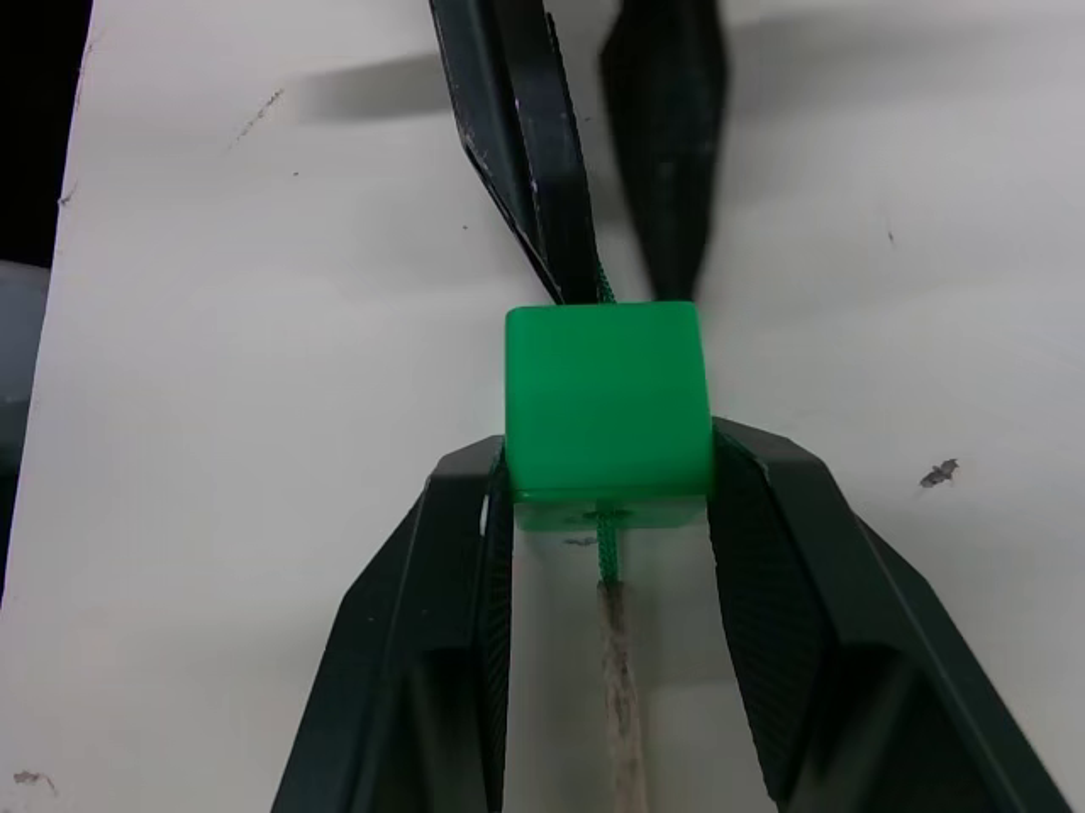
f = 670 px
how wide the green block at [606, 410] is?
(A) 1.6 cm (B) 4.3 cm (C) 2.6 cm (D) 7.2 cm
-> C
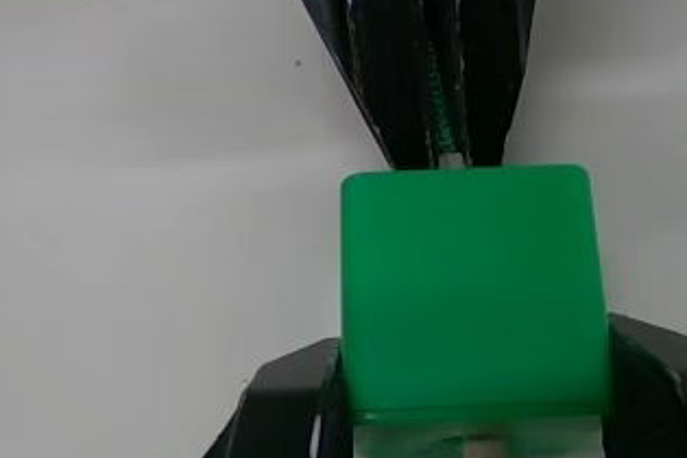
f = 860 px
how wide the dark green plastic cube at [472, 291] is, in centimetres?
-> 2.6 cm
